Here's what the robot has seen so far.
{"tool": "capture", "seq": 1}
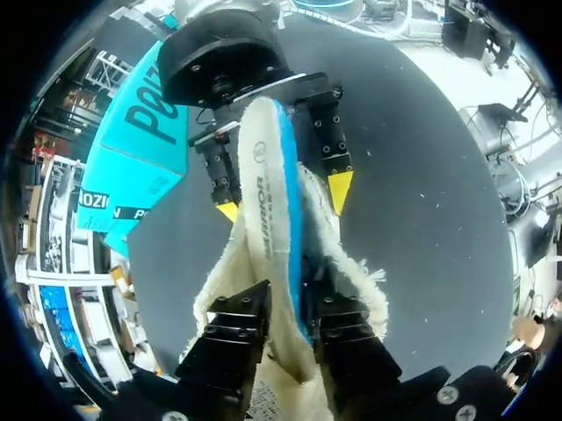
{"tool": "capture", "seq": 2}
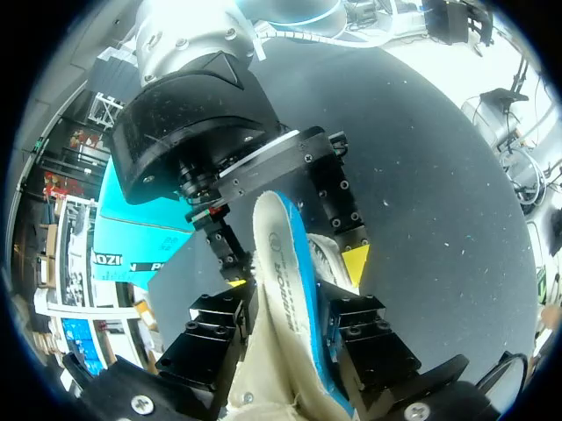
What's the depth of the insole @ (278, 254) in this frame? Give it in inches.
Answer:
4.3
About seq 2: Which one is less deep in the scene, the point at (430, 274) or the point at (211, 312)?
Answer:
point at (211, 312)
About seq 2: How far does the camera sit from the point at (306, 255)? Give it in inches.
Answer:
4.0
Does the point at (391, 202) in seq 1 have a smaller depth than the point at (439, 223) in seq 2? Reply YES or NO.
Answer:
NO
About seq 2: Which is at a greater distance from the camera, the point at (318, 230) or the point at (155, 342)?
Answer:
point at (155, 342)
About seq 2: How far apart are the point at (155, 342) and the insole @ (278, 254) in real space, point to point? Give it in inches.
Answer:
68.1
